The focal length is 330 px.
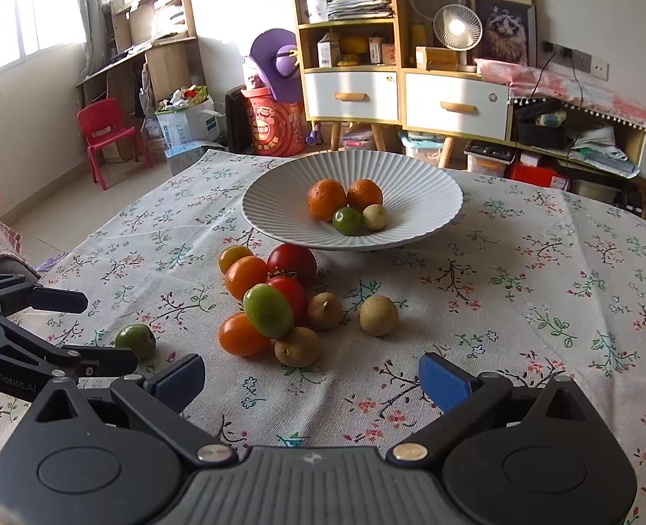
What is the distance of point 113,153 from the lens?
191.5 centimetres

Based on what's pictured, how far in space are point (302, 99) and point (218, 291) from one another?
1.283 m

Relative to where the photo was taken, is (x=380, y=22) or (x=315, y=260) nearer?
(x=315, y=260)

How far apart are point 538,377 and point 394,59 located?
1227 millimetres

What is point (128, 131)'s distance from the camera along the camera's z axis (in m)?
1.560

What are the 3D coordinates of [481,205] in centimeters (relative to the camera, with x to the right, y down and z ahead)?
(18.2, -6.7, 34.7)

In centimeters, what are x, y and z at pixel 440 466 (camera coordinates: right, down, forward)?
(2.4, 4.0, 5.4)

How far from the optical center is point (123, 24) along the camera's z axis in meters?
1.596

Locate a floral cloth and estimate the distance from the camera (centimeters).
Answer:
(537, 288), 23.5 centimeters

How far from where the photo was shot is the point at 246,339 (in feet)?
0.669

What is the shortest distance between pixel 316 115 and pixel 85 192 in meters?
1.434

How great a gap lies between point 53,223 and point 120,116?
806 mm

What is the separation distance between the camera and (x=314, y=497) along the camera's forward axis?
0.043 m

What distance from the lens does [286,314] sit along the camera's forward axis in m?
0.194

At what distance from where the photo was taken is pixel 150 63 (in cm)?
135.7

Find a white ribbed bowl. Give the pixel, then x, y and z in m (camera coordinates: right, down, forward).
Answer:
(426, 185), at (0.108, -0.082, 0.331)

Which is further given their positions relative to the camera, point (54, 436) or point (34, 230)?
point (34, 230)

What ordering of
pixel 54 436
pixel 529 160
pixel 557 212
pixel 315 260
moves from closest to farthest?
pixel 54 436 < pixel 315 260 < pixel 557 212 < pixel 529 160

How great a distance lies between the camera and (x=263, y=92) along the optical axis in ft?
4.194
